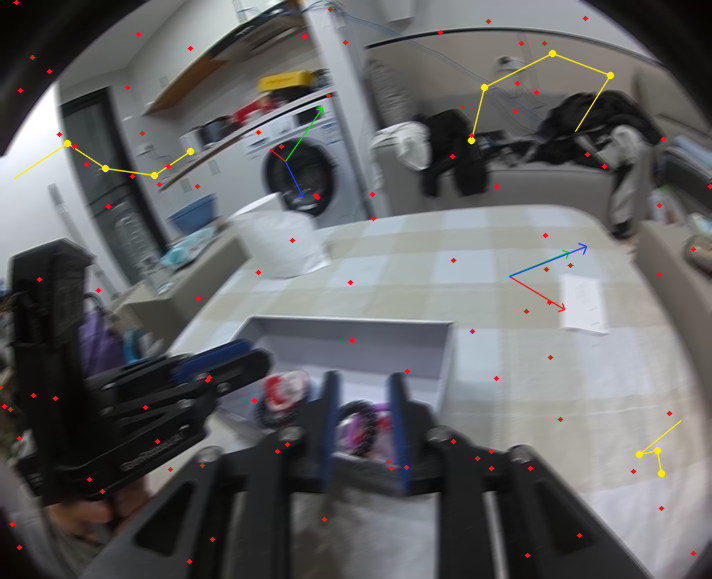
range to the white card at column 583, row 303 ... 21.2 centimeters.
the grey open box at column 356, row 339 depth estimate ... 20.5 centimeters.
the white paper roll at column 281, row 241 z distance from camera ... 40.9 centimeters.
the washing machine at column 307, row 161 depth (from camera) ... 132.2 centimeters.
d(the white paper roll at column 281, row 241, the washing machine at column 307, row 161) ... 116.7 centimeters.
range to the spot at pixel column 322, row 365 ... 25.1 centimeters.
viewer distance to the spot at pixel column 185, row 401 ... 10.1 centimeters.
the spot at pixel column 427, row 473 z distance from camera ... 6.5 centimeters.
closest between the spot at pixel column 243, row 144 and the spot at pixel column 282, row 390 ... The spot at pixel column 282, row 390.
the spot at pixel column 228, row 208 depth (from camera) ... 168.7 centimeters.
